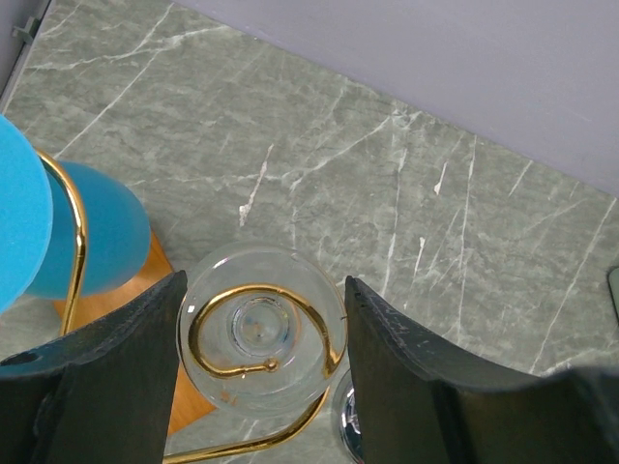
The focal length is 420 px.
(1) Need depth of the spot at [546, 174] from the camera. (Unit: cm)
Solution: Somewhere near 60.0 cm.
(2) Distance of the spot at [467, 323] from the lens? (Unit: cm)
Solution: It's about 55.0 cm away.
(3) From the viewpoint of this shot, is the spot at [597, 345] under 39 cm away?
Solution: Nope
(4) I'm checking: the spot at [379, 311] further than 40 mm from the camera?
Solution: Yep
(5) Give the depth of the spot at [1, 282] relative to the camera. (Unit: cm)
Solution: Roughly 11.6 cm.
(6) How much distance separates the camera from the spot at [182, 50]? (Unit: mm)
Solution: Depth: 478 mm.
